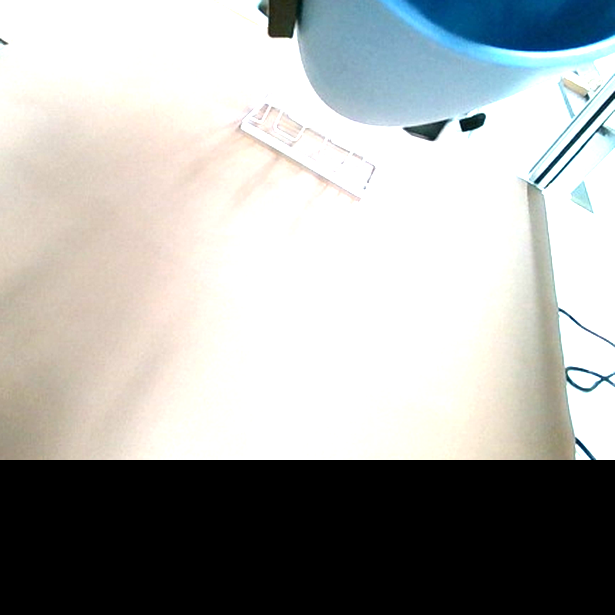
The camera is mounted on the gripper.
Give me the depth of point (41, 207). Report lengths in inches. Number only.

23.0

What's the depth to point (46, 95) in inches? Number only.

28.6

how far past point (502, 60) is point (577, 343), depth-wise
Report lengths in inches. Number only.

29.8

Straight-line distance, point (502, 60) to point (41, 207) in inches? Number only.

23.0

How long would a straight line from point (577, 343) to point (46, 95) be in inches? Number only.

33.6

